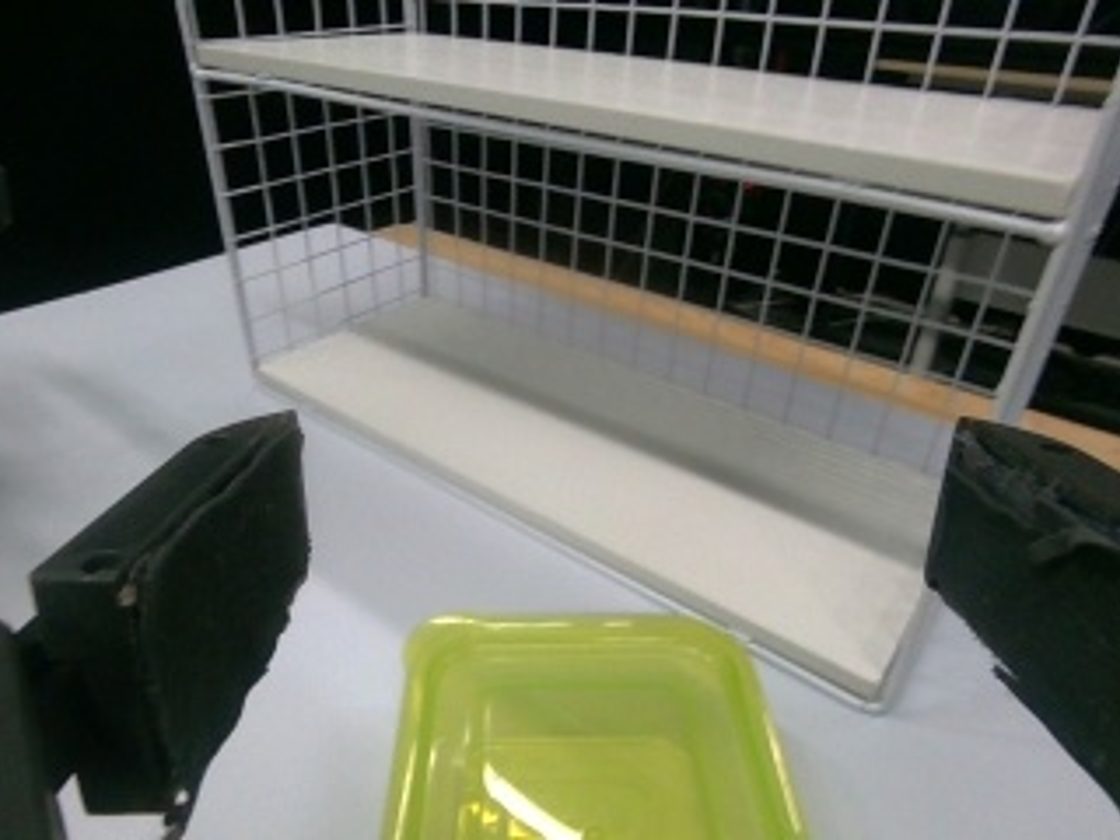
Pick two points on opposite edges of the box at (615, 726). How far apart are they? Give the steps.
Actual span: about 11.8 cm
Endpoints: (400, 726), (775, 726)
Span in the image = 775 - 400 = 375 px
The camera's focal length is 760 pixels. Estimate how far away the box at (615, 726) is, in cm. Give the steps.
Distance = focal length * actual span / span in the image = 760 * 11.8 / 375 = 23.9 cm
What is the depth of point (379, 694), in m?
0.291
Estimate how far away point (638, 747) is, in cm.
26.0
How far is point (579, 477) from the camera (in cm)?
38.9
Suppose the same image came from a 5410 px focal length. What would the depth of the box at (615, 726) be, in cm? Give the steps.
Distance = focal length * actual span / span in the image = 5410 * 11.8 / 375 = 170.2 cm
